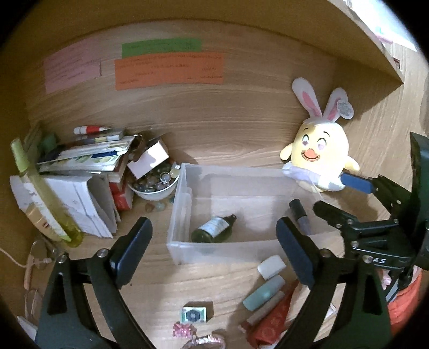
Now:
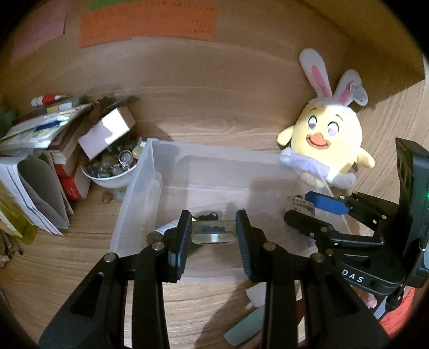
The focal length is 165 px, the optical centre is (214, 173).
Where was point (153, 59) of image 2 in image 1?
[179, 101]
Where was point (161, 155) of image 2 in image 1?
[190, 175]
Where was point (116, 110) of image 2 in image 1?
[158, 143]
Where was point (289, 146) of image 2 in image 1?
[290, 160]
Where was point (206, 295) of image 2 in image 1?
[228, 273]
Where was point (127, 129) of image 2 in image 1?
[167, 156]
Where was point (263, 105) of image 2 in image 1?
[265, 130]
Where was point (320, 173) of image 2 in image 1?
[312, 181]
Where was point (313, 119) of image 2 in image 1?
[306, 137]
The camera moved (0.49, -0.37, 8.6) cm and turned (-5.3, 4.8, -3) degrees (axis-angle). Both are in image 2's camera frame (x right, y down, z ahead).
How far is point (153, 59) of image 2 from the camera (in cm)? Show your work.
Match in image 1: (179, 101)
Lens distortion: too large to triangulate
Depth by eye ≈ 18.5 cm
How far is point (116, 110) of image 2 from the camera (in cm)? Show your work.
Match in image 1: (158, 143)
Lens distortion: too large to triangulate
Depth by eye ≈ 16.2 cm
